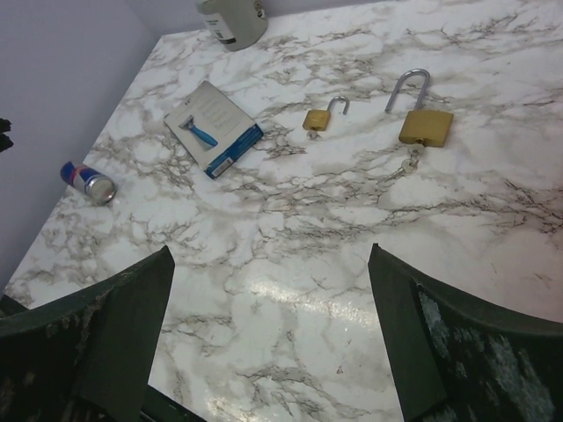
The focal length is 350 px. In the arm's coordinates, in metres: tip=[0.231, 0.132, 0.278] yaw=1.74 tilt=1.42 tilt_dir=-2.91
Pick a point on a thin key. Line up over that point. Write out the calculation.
Thin key: at (407, 166)
Where the gripper would land: (380, 350)
Error right in the picture: about 0.067 m
Error up in the picture: about 0.217 m
Picture right, in the arm's axes = (cos(yaw), sin(yaw)) = (cos(1.74), sin(1.74)) = (-0.168, 0.986)
Picture up, in the arm's axes = (-sin(yaw), cos(yaw)) = (-0.986, -0.168)
Move = error right * picture right + error up * picture up = 0.067 * (-0.168, 0.986) + 0.217 * (-0.986, -0.168) = (-0.225, 0.030) m
Goal = tip + move = (0.231, 0.132) + (-0.225, 0.030) = (0.006, 0.162) m
Distance to move = sqrt((-0.225)^2 + 0.030^2) = 0.227 m
Lined up already (within 0.02 m)? 0.227 >= 0.02, so no
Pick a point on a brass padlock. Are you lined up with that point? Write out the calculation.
Brass padlock: at (425, 127)
Where the gripper would land: (380, 350)
Error right in the picture: about 0.099 m
Error up in the picture: about 0.259 m
Picture right, in the arm's axes = (cos(yaw), sin(yaw)) = (cos(1.74), sin(1.74)) = (-0.168, 0.986)
Picture up, in the arm's axes = (-sin(yaw), cos(yaw)) = (-0.986, -0.168)
Move = error right * picture right + error up * picture up = 0.099 * (-0.168, 0.986) + 0.259 * (-0.986, -0.168) = (-0.272, 0.054) m
Goal = tip + move = (0.231, 0.132) + (-0.272, 0.054) = (-0.041, 0.186) m
Distance to move = sqrt((-0.272)^2 + 0.054^2) = 0.277 m
Lined up (within 0.02 m)? 0.277 >= 0.02, so no
